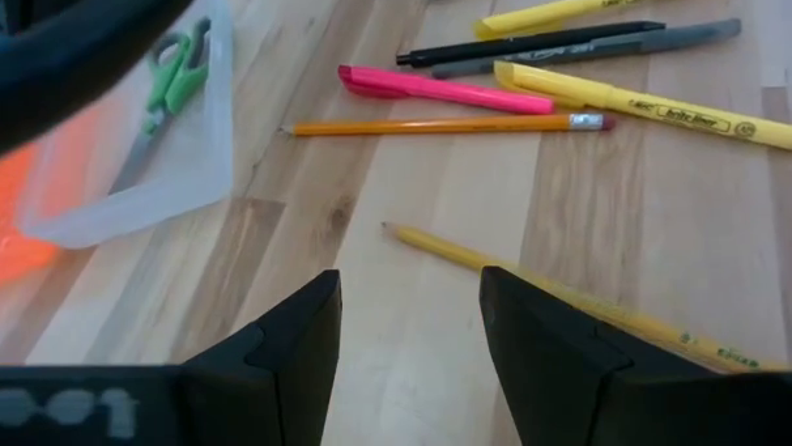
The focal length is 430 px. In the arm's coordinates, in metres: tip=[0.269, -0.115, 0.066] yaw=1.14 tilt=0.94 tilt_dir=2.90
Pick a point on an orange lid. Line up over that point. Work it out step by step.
Orange lid: at (1, 230)
Going straight down, the gripper lands at: (451, 362)
Gap right in the image ≈ -0.316 m
Gap up in the image ≈ 0.113 m
Image right, in the arm's axes = (cos(yaw), sin(yaw)) = (cos(1.14), sin(1.14)) = (0.418, 0.909)
Image up, in the arm's axes = (-sin(yaw), cos(yaw)) = (-0.909, 0.418)
Move = gap right * image right + gap up * image up = -0.316 * (0.418, 0.909) + 0.113 * (-0.909, 0.418) = (-0.235, -0.240) m
Goal = tip + move = (0.269, -0.115) + (-0.235, -0.240) = (0.034, -0.355) m
Distance to move = sqrt((-0.235)^2 + (-0.240)^2) = 0.336 m
Lined up before the move (within 0.02 m)? 0.336 >= 0.02, so no
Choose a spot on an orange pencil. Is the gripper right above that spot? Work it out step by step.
Orange pencil: at (447, 124)
Going straight down, the gripper lands at: (451, 362)
Gap right in the image ≈ 0.010 m
Gap up in the image ≈ 0.124 m
Image right, in the arm's axes = (cos(yaw), sin(yaw)) = (cos(1.14), sin(1.14)) = (0.418, 0.909)
Image up, in the arm's axes = (-sin(yaw), cos(yaw)) = (-0.909, 0.418)
Move = gap right * image right + gap up * image up = 0.010 * (0.418, 0.909) + 0.124 * (-0.909, 0.418) = (-0.109, 0.061) m
Goal = tip + move = (0.269, -0.115) + (-0.109, 0.061) = (0.160, -0.054) m
Distance to move = sqrt((-0.109)^2 + 0.061^2) = 0.125 m
Lined up (within 0.02 m)? 0.125 >= 0.02, so no
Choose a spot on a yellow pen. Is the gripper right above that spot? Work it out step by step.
Yellow pen: at (642, 105)
Going straight down, the gripper lands at: (451, 362)
Gap right in the image ≈ 0.102 m
Gap up in the image ≈ 0.106 m
Image right, in the arm's axes = (cos(yaw), sin(yaw)) = (cos(1.14), sin(1.14)) = (0.418, 0.909)
Image up, in the arm's axes = (-sin(yaw), cos(yaw)) = (-0.909, 0.418)
Move = gap right * image right + gap up * image up = 0.102 * (0.418, 0.909) + 0.106 * (-0.909, 0.418) = (-0.054, 0.137) m
Goal = tip + move = (0.269, -0.115) + (-0.054, 0.137) = (0.215, 0.022) m
Distance to move = sqrt((-0.054)^2 + 0.137^2) = 0.147 m
Lined up (within 0.02 m)? 0.147 >= 0.02, so no
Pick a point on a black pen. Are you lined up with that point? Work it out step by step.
Black pen: at (531, 45)
Going straight down, the gripper lands at: (451, 362)
Gap right in the image ≈ 0.063 m
Gap up in the image ≈ 0.165 m
Image right, in the arm's axes = (cos(yaw), sin(yaw)) = (cos(1.14), sin(1.14)) = (0.418, 0.909)
Image up, in the arm's axes = (-sin(yaw), cos(yaw)) = (-0.909, 0.418)
Move = gap right * image right + gap up * image up = 0.063 * (0.418, 0.909) + 0.165 * (-0.909, 0.418) = (-0.124, 0.126) m
Goal = tip + move = (0.269, -0.115) + (-0.124, 0.126) = (0.145, 0.011) m
Distance to move = sqrt((-0.124)^2 + 0.126^2) = 0.177 m
Lined up (within 0.02 m)? 0.177 >= 0.02, so no
